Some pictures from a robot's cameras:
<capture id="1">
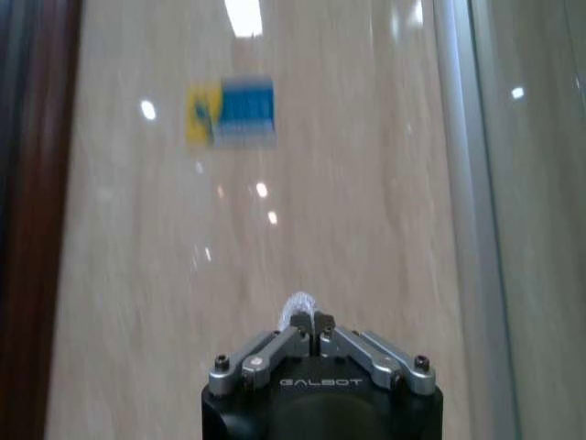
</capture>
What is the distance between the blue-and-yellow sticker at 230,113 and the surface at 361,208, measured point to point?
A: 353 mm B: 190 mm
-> B
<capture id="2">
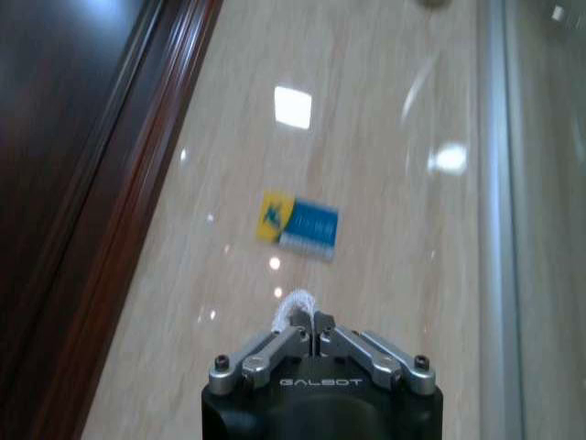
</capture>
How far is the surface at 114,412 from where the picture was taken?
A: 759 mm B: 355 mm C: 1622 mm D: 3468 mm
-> B
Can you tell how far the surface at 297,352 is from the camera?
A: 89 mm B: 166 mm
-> B
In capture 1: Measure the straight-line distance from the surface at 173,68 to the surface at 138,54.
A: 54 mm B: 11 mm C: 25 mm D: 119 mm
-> A
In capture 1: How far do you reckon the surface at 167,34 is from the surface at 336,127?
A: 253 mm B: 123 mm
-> A
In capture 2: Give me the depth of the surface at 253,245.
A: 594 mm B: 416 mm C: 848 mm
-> B
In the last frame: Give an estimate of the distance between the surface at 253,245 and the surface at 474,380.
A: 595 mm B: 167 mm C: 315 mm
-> C
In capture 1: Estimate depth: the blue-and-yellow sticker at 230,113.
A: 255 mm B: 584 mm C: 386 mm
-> C
